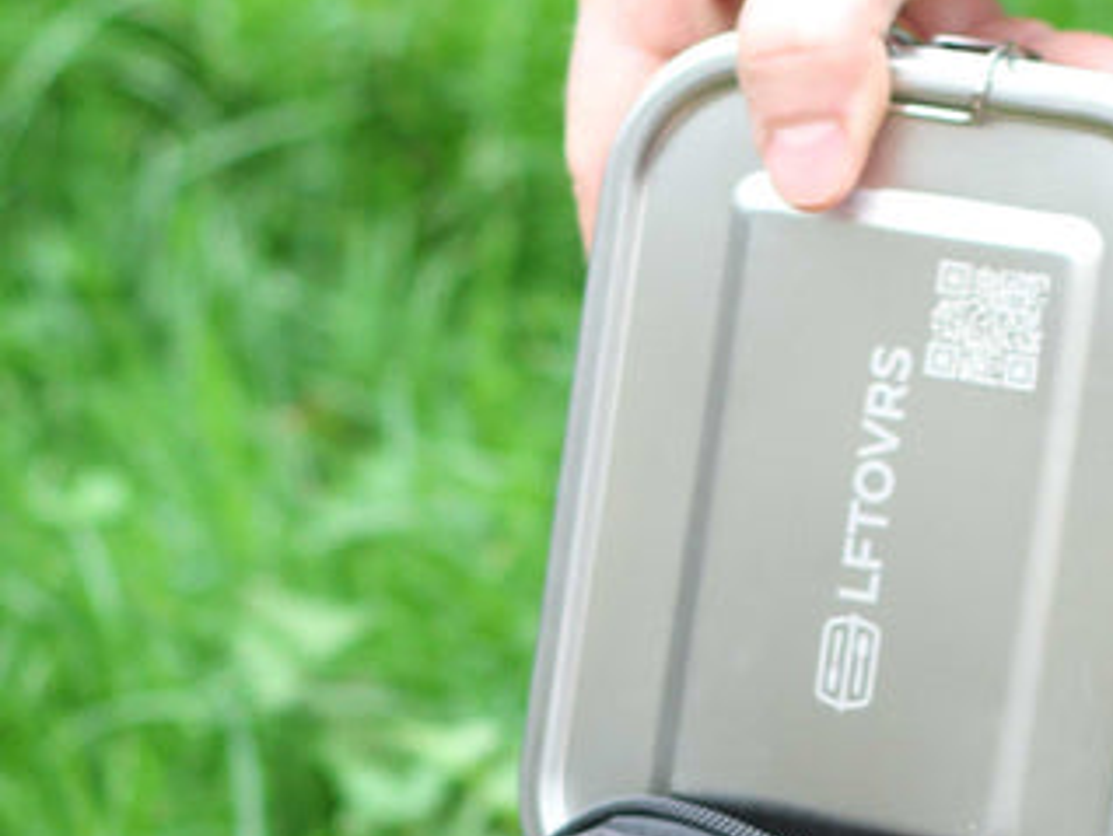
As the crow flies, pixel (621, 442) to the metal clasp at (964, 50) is eleven centimetres.
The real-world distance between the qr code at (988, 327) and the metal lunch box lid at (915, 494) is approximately four centimetres.
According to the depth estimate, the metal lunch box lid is ninety-two centimetres from the camera.
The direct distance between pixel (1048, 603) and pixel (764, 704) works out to seven centimetres.
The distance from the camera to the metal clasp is ninety-three centimetres.
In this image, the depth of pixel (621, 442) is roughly ninety-six centimetres.
